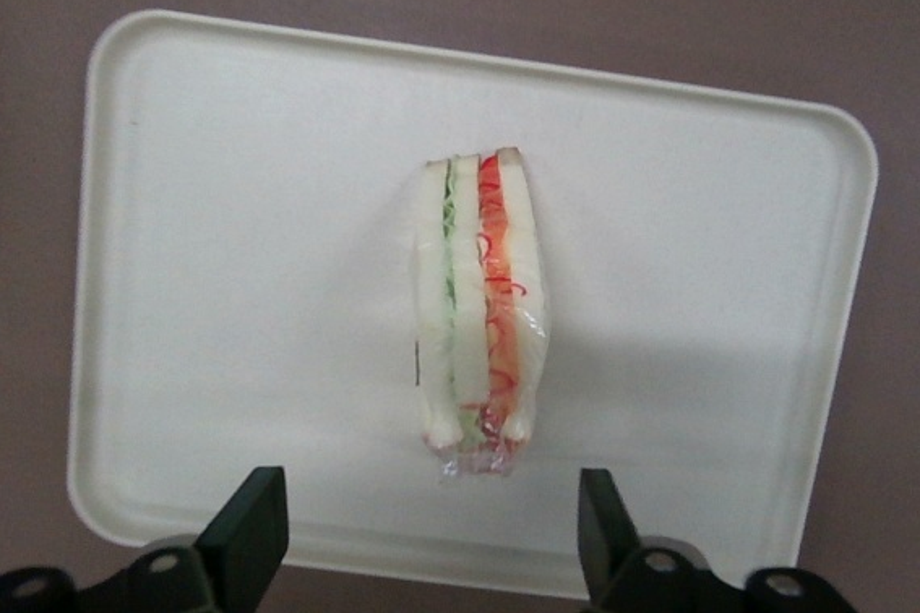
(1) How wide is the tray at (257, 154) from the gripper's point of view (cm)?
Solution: ~27.1 cm
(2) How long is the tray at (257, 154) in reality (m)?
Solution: ~0.380 m
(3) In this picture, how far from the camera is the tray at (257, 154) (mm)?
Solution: ~306 mm
